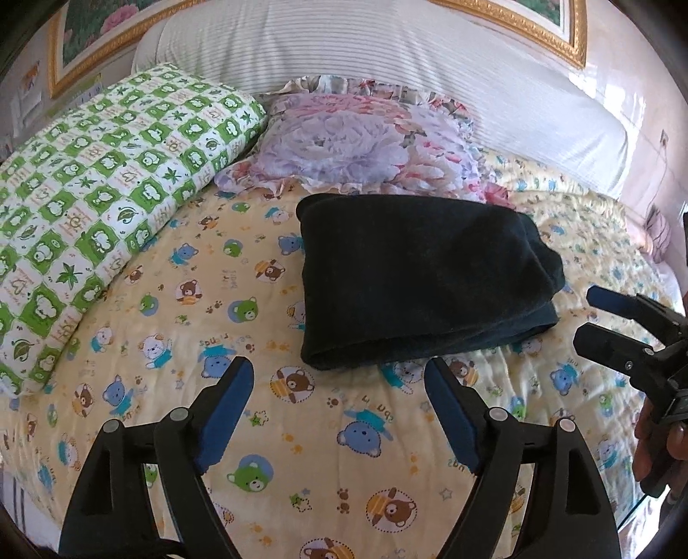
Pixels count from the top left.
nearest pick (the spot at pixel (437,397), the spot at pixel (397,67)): spot at pixel (437,397)
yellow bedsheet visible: Yes
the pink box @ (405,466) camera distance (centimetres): No pink box in view
